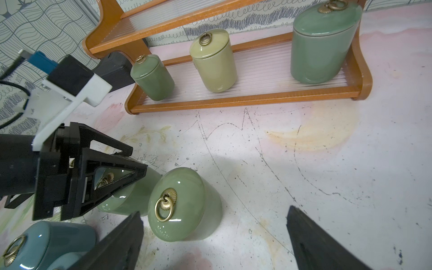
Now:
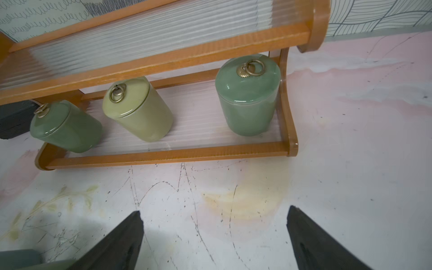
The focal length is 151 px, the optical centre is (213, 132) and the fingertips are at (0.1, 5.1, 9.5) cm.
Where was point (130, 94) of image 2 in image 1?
[215, 40]
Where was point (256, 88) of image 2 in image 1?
[338, 21]
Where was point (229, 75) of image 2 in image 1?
[309, 15]
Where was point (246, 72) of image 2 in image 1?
[329, 8]
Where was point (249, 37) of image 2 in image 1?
out of view
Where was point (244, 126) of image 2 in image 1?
[316, 67]
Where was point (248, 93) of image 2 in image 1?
[329, 25]
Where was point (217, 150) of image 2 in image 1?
[282, 94]
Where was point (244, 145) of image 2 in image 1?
[310, 90]
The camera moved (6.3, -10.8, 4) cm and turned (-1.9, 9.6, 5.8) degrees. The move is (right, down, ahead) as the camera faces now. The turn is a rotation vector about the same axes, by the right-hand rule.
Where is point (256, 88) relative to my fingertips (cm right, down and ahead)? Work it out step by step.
In image 1: (338, 21)
Lens distortion: small
With the camera's turn undone = (338, 21) rotated by (1.9, -9.6, -5.8) degrees = (292, 16)
Parallax in y = 16 - 88 = -72 px
Pixels from centre = 16 - 132 = -116 px
Depth = (focal length * move down - pixels from centre * move ahead) / parallax = (151 * (-10.8) - (-116) * 4) / (-72) = (-1630.8 - (-464)) / (-72) = -1166.8 / (-72) = 16.2 cm
Right of the camera ≈ 4.6 cm
Down from the camera ≈ -4.3 cm
Offset = (right, down, depth) - fingertips = (4.6, -4.3, 16.2) - (0.1, 5.1, 9.5) = (4.5, -9.4, 6.7) cm
Is that point where the fingertips would close? no
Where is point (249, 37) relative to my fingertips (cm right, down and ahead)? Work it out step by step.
In image 1: out of view, so can't triangulate
Depth ≈ 13.0 cm
Right of the camera ≈ 3.1 cm
Down from the camera ≈ -7.6 cm
Offset = (right, down, depth) - fingertips = (3.1, -7.6, 13.0) - (0.1, 5.1, 9.5) = (3.0, -12.7, 3.5) cm
Is that point where the fingertips would close? no
